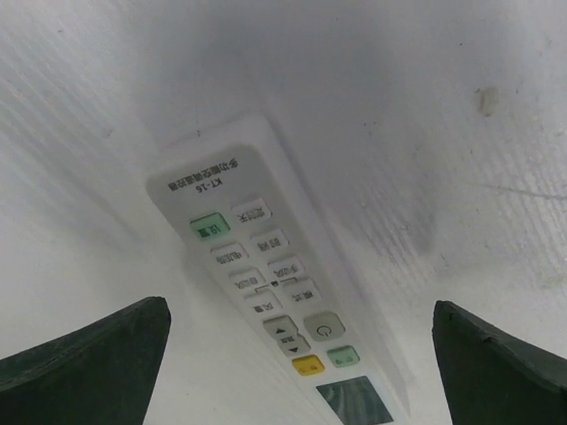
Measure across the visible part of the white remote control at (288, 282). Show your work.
Actual size: about 3.7 cm
Edge pixels: (239, 310), (336, 256)
Size in pixels = sqrt((336 - 239)^2 + (310 - 256)^2) = 111 px
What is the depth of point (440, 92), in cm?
11.9
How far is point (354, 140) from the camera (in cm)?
12.9
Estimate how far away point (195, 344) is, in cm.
19.2
